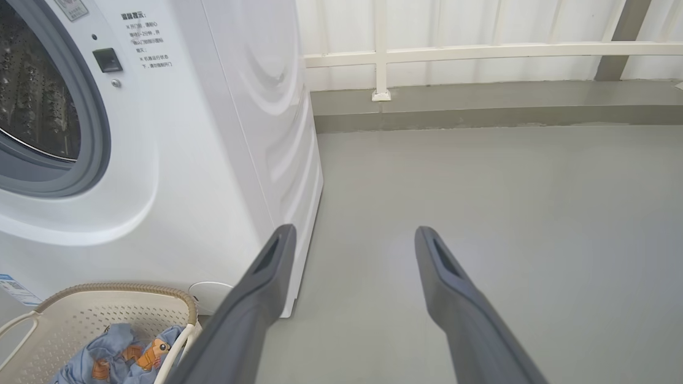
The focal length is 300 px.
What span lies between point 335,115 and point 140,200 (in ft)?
2.518

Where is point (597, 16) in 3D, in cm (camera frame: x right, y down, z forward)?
(79.5, -54.4, 89.7)

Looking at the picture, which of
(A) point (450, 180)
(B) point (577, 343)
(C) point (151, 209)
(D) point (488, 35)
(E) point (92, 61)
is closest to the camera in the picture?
(E) point (92, 61)

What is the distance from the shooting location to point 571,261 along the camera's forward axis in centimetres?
58.5

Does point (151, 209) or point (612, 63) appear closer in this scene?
point (151, 209)

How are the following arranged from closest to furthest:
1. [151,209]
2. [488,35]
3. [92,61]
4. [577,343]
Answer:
[92,61] < [151,209] < [577,343] < [488,35]

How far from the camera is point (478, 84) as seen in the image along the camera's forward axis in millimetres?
1169

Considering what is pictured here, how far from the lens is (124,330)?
18.47 inches

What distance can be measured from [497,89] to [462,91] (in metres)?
0.130

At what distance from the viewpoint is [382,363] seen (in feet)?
1.572

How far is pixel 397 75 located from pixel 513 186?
2.119 ft

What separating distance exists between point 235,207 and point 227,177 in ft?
0.146

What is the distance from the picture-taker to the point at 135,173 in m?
0.376

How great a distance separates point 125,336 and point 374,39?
40.40 inches

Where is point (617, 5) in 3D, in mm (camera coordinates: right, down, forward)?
(831, -563, 861)

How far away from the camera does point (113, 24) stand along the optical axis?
0.840 ft

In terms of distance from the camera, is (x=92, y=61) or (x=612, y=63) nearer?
(x=92, y=61)

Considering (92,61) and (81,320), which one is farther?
(81,320)

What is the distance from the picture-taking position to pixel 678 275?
0.534 meters

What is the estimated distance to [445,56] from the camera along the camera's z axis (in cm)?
98.8

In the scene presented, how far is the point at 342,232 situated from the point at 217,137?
1.461 ft

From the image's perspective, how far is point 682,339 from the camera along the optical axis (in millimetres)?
450

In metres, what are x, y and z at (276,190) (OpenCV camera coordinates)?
(-0.099, -0.002, 0.475)
